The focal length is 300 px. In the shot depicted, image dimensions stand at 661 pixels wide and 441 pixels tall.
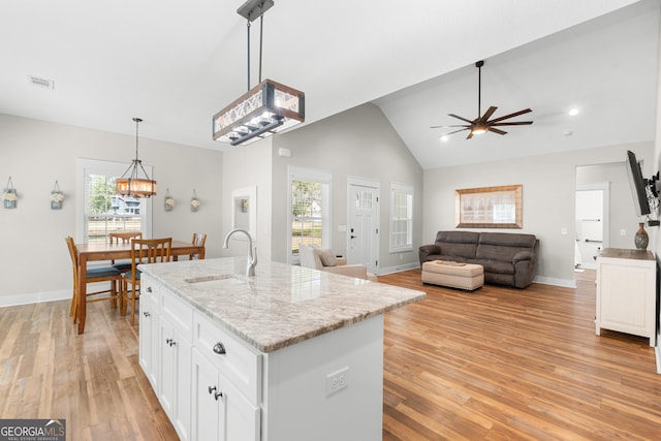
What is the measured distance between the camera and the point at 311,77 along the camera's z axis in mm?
3000

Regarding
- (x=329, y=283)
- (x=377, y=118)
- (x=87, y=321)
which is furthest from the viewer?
(x=377, y=118)

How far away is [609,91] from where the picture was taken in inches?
184

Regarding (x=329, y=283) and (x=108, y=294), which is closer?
(x=329, y=283)

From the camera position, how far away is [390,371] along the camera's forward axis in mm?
2506

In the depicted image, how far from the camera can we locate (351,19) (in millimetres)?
2137

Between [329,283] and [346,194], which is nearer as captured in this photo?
[329,283]

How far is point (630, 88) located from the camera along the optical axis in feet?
14.9

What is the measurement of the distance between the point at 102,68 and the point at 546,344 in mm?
5177

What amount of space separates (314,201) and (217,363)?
4.47 meters

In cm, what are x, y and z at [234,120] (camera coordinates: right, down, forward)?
(-60, -63, 189)

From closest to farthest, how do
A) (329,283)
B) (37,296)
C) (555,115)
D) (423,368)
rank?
(329,283) → (423,368) → (37,296) → (555,115)

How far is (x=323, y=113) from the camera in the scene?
13.0ft

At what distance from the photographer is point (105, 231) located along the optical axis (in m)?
5.00

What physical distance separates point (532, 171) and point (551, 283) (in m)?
2.31

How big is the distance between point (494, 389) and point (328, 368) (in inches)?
69.0

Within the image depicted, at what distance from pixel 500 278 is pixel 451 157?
3.07 meters

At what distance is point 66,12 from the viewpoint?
82.3 inches

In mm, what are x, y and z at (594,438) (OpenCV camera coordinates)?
(1544, 1275, 1756)

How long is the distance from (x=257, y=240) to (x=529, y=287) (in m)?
5.17

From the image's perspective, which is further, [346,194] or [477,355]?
[346,194]

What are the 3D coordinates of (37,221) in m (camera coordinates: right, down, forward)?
(-4.33, 0.02, 4.43)

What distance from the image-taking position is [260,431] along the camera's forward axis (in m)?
1.04
